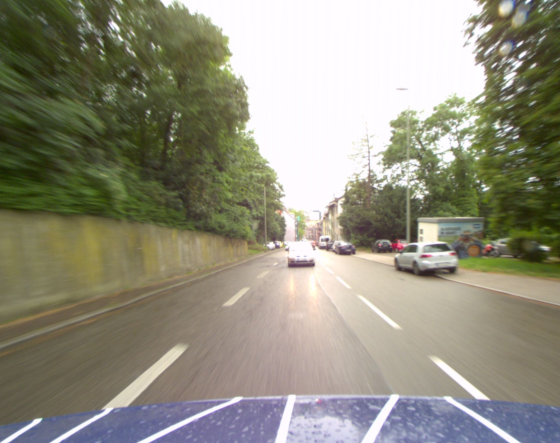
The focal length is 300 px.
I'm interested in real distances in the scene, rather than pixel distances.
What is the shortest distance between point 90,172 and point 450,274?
1420 cm

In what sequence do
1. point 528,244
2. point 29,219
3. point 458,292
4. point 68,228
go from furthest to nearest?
point 528,244 > point 458,292 > point 68,228 > point 29,219

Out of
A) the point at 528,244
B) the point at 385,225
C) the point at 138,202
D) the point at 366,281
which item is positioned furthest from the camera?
the point at 385,225

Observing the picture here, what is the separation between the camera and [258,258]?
3091 centimetres

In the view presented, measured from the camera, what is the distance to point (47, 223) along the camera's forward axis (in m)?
7.62

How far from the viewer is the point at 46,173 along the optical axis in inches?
331

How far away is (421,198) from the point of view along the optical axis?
135 feet

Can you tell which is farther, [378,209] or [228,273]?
[378,209]

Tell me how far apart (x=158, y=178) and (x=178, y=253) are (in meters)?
3.78

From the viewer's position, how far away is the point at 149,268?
12.2 metres

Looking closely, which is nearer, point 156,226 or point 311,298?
point 311,298

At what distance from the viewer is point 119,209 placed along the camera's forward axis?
10.4 m

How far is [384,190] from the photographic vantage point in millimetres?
40488

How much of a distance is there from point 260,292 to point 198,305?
231cm

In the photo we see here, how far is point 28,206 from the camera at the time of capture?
7.10m

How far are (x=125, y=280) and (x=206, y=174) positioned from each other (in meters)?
13.6

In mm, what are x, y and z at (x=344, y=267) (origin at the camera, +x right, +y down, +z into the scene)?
(4098, 2895, 18811)

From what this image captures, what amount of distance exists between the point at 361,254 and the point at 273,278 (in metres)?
21.3

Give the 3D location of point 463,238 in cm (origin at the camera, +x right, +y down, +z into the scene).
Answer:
(1201, 114, 1933)

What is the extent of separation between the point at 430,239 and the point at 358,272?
7.73m

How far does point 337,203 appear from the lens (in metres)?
60.7

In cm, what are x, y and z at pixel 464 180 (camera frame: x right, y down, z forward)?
(2411, -520, 3905)

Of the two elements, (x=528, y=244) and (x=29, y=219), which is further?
(x=528, y=244)
